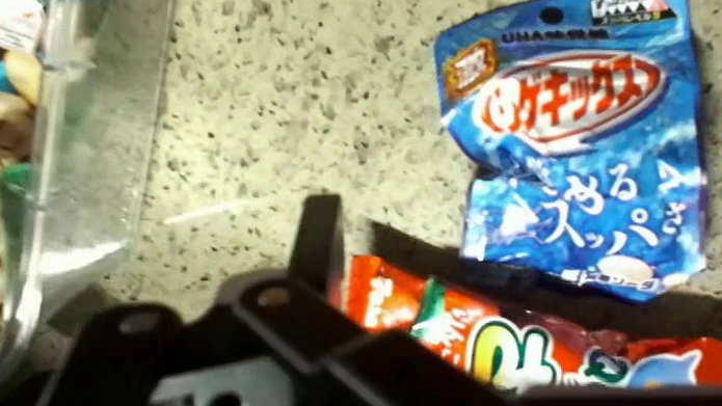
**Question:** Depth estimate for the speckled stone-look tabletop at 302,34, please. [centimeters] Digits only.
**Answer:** 27.5

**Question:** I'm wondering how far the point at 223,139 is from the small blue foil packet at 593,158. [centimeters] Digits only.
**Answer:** 14.0

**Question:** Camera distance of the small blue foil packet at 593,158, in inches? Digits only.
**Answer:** 9.0

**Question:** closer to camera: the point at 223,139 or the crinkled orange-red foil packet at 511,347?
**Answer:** crinkled orange-red foil packet at 511,347

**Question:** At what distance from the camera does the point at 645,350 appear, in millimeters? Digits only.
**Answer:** 245

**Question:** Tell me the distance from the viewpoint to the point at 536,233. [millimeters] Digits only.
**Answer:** 257

